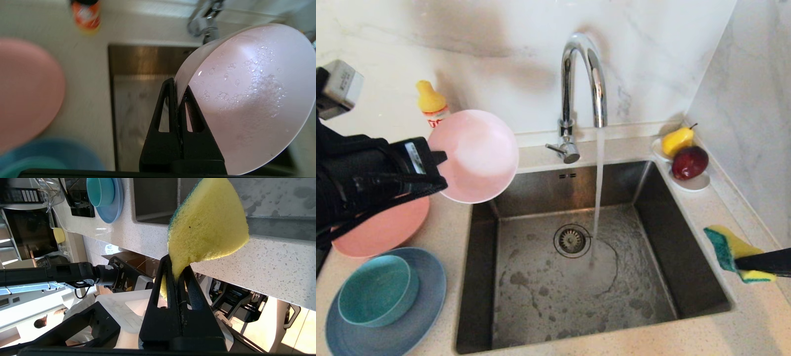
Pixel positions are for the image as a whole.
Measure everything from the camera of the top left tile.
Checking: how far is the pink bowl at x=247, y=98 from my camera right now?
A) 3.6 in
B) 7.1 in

B) 7.1 in

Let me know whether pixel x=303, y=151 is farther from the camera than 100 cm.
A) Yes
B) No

B) No

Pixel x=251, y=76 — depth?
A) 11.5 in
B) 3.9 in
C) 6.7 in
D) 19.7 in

C) 6.7 in

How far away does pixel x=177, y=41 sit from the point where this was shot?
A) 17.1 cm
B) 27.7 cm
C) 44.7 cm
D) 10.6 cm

C) 44.7 cm

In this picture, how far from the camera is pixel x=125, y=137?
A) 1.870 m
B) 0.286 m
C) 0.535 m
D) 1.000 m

C) 0.535 m

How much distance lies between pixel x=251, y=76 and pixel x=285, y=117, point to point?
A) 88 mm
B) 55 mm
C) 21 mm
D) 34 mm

B) 55 mm

